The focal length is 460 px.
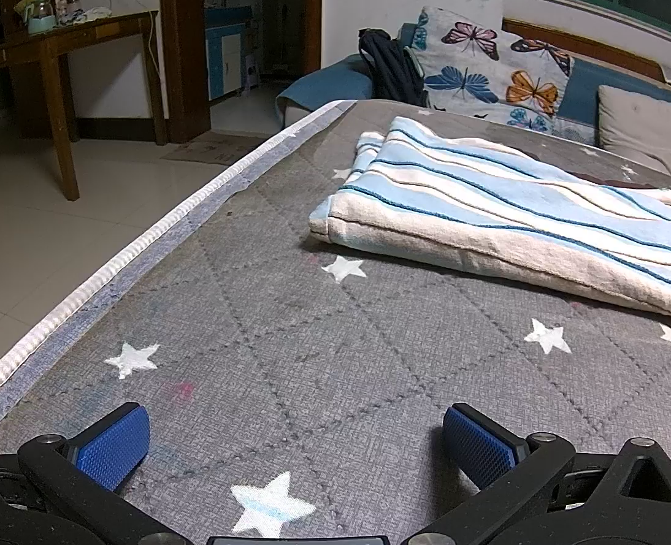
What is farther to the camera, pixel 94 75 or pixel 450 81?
pixel 94 75

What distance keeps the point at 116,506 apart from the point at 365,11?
2056 millimetres

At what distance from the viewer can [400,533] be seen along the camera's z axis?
0.12 m

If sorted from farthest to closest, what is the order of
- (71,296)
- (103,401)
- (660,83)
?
(660,83) → (71,296) → (103,401)

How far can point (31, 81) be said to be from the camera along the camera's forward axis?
2248 millimetres

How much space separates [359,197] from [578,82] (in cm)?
168.0

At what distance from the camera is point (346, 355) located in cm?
18.2

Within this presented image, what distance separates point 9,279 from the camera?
1.31 meters

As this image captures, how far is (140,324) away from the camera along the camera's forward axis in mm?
189

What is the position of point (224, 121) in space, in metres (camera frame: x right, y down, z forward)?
(-0.670, -0.948, 2.682)

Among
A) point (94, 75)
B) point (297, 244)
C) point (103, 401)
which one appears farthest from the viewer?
point (94, 75)

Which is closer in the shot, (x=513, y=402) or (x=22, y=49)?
(x=513, y=402)

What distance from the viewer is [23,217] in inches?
65.21

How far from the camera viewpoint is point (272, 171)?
336 mm

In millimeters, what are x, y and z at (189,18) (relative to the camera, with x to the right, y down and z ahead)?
(-735, -1360, 2073)

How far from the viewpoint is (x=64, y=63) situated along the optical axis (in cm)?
221.2

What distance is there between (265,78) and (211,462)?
3.70 m

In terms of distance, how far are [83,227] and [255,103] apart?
1783 millimetres

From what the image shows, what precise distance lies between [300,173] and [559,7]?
234.7 cm

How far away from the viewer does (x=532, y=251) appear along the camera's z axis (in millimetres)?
219

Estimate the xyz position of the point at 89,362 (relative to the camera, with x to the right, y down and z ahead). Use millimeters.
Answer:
(-101, 36, 168)

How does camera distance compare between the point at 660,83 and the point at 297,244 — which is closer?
the point at 297,244

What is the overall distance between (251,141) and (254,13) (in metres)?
1.69
